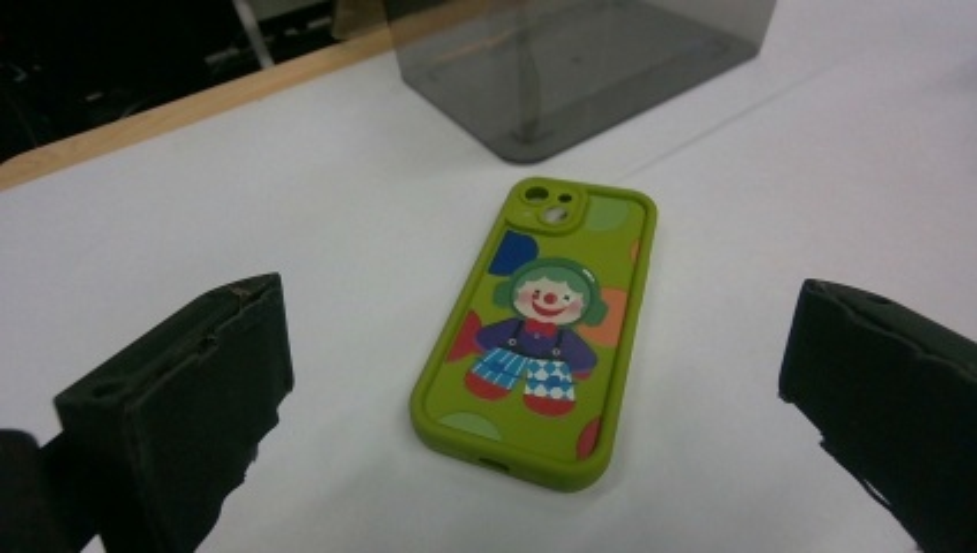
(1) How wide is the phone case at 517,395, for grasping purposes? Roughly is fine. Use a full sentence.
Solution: The phone case at 517,395 is roughly 7 cm across.
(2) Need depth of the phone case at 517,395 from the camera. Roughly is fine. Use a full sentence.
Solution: In camera coordinates, the phone case at 517,395 has a depth of 19 cm.
